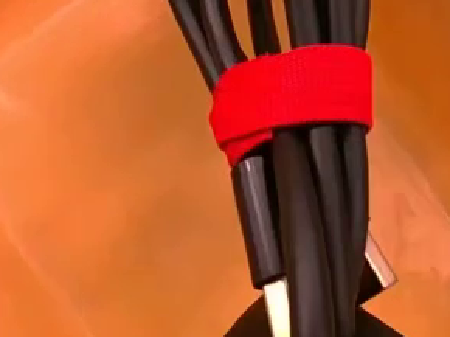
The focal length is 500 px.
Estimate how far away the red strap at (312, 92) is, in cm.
8.4
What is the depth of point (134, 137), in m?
0.151
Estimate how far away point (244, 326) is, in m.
0.087
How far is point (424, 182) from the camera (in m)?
0.151
